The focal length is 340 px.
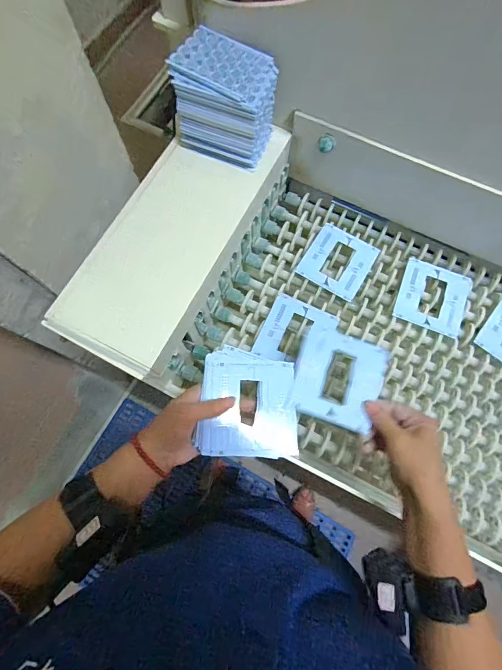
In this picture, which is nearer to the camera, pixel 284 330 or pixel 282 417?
pixel 282 417

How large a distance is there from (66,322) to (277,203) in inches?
15.40

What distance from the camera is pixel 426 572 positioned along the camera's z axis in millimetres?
343

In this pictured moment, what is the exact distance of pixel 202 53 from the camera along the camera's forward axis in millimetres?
415

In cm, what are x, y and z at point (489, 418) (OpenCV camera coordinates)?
(34.8, 12.1, 50.0)

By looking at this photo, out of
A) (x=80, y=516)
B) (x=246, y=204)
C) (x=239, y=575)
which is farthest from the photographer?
(x=246, y=204)

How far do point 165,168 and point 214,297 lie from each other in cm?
19.4

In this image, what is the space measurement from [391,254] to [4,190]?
658mm

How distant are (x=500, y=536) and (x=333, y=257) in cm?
45.1

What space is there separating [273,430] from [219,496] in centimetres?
10.9

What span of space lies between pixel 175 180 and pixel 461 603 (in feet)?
1.911

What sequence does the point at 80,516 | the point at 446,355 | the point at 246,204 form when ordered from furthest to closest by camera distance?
the point at 446,355, the point at 246,204, the point at 80,516

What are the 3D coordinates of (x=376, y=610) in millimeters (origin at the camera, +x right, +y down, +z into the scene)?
(126, 277, 346)

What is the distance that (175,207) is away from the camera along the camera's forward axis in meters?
0.471

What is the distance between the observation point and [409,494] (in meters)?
0.369

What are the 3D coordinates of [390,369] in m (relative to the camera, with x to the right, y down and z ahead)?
(0.210, 0.051, 0.518)

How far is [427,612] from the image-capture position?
0.337 m

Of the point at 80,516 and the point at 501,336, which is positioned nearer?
the point at 80,516

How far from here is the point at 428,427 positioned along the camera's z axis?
38.2cm

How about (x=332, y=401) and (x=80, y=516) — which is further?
(x=332, y=401)

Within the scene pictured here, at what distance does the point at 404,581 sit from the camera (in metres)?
0.346

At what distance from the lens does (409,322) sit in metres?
0.527

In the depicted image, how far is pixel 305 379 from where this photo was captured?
0.424m
